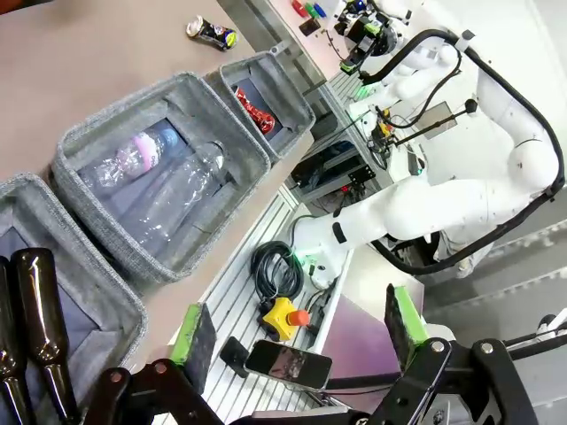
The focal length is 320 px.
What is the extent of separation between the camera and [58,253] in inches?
12.06

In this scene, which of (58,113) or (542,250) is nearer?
(58,113)

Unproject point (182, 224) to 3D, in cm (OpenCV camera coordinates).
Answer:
(-15.4, 1.0, 47.6)

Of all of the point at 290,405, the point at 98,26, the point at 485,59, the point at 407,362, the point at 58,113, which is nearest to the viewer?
the point at 407,362

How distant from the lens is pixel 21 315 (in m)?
0.238

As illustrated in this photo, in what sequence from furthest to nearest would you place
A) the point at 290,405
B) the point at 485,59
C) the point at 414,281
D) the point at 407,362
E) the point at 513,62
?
the point at 513,62
the point at 414,281
the point at 290,405
the point at 485,59
the point at 407,362

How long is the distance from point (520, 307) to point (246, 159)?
2.712m

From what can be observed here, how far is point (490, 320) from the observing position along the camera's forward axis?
89.05 inches

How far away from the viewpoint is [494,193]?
23.37 inches

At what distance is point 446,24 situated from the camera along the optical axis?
565 mm

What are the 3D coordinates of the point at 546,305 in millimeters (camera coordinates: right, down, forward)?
(2124, 713, 1902)

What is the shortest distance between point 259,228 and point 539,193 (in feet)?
2.247

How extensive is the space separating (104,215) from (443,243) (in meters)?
2.621

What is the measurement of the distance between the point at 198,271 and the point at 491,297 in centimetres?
287.8

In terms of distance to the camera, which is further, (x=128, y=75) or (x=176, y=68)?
(x=176, y=68)

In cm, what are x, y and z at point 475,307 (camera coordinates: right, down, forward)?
(174.9, 82.1, 249.5)

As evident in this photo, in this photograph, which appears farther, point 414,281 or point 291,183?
point 291,183

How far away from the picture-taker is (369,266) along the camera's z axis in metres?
1.049

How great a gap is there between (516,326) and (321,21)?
109.36 inches

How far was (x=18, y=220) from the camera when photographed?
0.926 feet

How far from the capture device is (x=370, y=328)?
88.4 cm

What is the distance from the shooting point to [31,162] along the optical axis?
12.68 inches

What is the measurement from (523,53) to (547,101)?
51.1 cm
